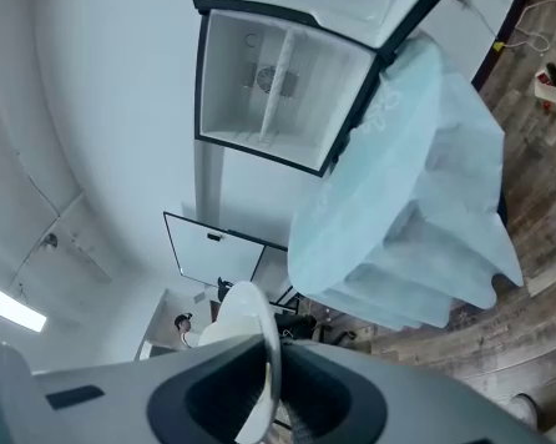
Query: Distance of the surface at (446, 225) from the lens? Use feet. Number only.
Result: 0.8
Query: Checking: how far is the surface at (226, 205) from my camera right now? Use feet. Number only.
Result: 4.9
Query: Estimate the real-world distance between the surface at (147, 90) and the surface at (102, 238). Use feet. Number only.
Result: 7.5
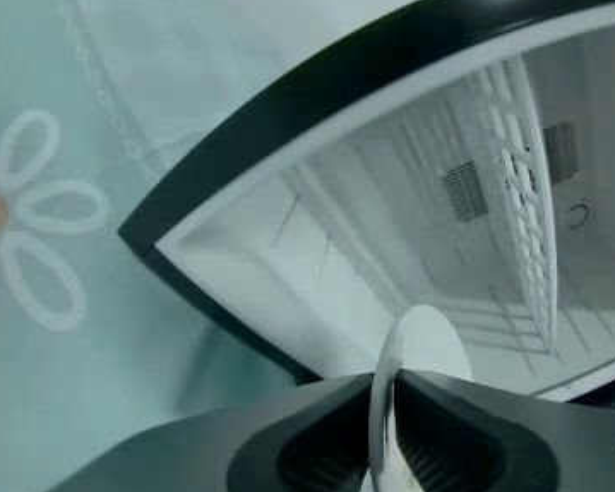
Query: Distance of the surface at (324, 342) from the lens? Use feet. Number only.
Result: 0.7
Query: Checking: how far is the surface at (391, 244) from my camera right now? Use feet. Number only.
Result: 1.1
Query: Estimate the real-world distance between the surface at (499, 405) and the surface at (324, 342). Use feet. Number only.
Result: 0.6
